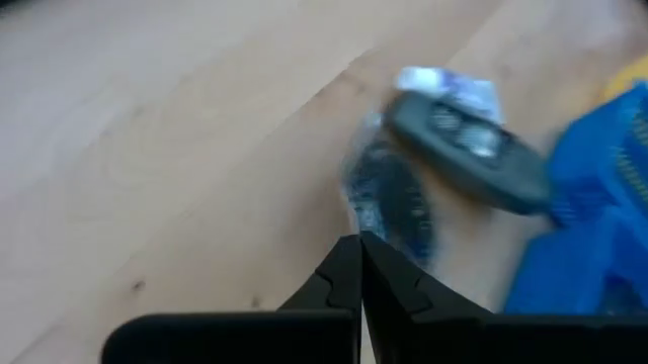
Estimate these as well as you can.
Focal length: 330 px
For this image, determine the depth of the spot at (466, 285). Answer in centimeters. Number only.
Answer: 20.8
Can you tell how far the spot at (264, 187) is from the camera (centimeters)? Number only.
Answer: 16.9
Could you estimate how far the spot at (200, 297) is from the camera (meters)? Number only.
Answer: 0.147
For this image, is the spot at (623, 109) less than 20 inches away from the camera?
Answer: yes
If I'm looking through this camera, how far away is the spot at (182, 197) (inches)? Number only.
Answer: 6.0
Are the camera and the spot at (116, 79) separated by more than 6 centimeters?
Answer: yes
